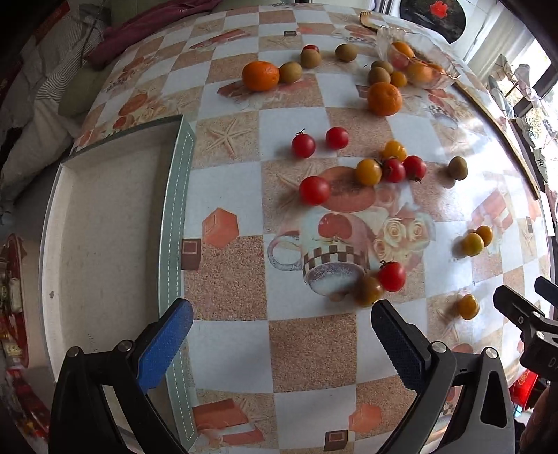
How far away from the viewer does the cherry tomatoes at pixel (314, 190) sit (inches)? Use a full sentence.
The cherry tomatoes at pixel (314, 190) lies at roughly 5.8 in from the camera.
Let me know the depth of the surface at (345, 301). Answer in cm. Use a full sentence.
Along the camera's viewing axis, the surface at (345, 301) is 14.9 cm out.
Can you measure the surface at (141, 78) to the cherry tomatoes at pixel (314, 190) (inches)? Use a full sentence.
Between the surface at (141, 78) and the cherry tomatoes at pixel (314, 190), the distance is 13.4 in.
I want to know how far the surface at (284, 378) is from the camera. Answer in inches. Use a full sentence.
Measured from the camera, the surface at (284, 378) is 5.4 in away.
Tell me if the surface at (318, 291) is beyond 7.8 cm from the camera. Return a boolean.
true
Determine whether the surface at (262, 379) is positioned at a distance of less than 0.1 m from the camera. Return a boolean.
false
